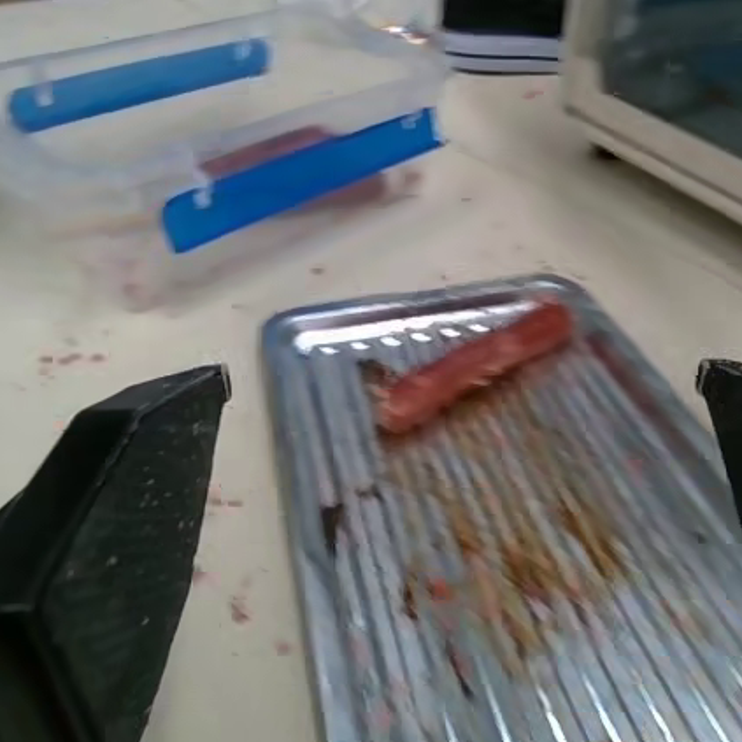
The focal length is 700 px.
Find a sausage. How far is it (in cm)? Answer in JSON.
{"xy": [472, 367], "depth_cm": 25.0}
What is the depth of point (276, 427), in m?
0.248
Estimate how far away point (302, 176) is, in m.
0.296
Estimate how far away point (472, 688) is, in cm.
17.6
